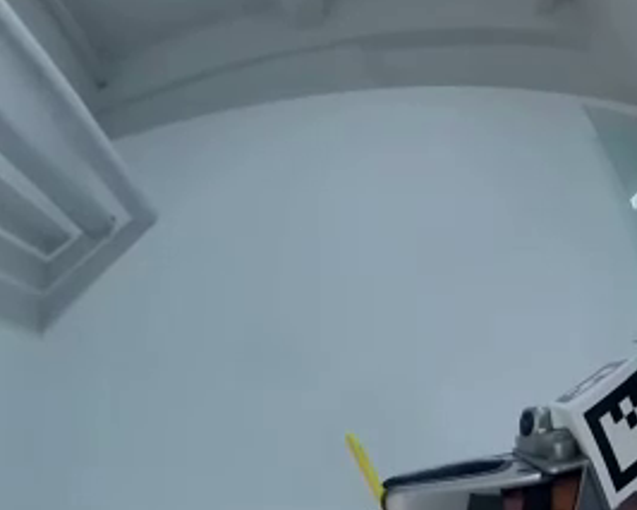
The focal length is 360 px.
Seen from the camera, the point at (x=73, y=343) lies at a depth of 110.6 centimeters.
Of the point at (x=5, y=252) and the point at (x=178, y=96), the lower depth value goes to the point at (x=5, y=252).
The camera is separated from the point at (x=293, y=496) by 94.6 centimeters.
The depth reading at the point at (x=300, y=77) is 174.4 centimeters.
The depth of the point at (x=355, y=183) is 142.6 centimeters.
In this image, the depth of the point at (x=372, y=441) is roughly 103.8 centimeters.
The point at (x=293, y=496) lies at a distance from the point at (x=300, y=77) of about 171.7 centimeters.
